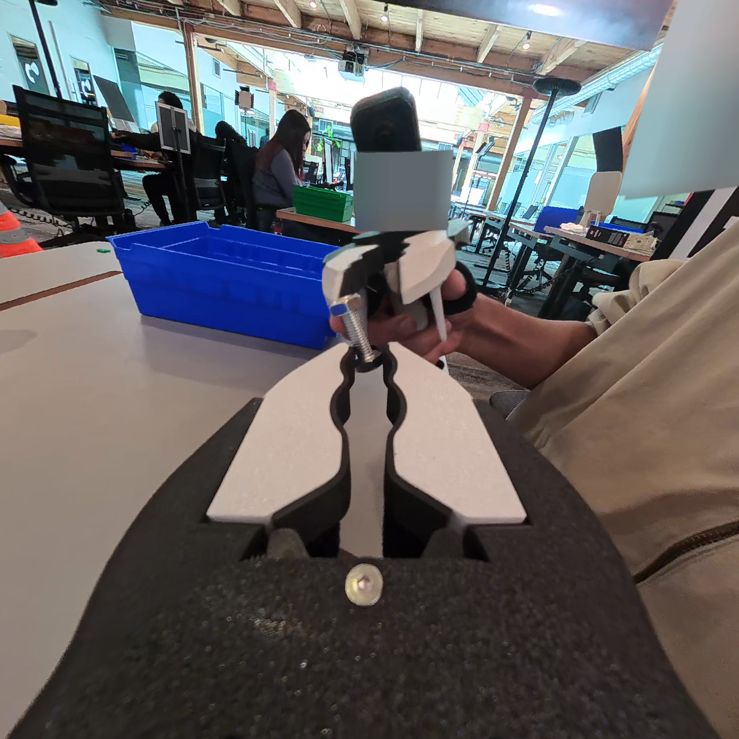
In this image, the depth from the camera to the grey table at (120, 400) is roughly 294 mm.
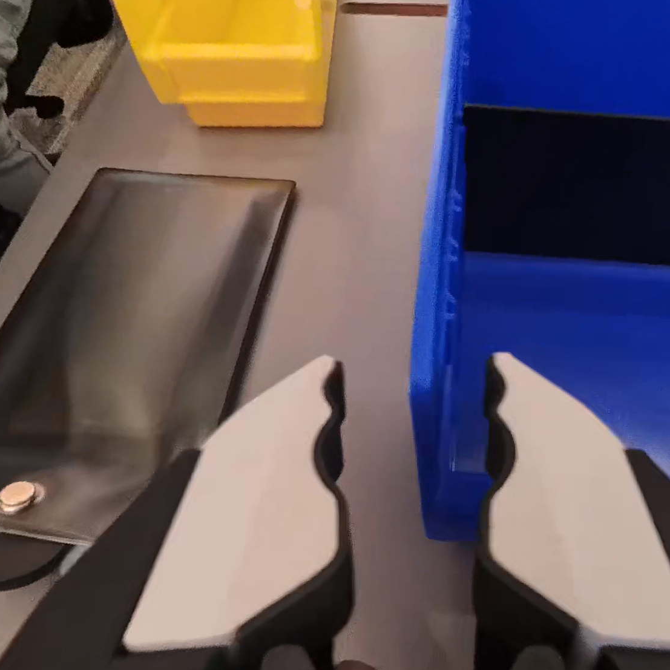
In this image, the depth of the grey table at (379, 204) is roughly 291 mm.
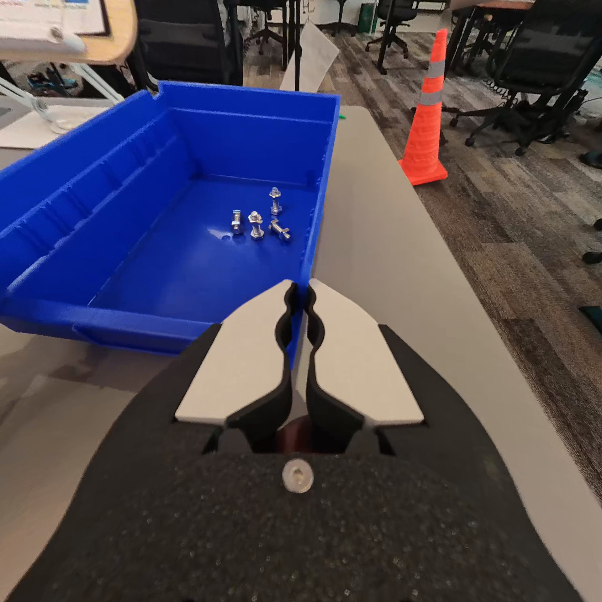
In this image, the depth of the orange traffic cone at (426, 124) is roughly 1474 mm.
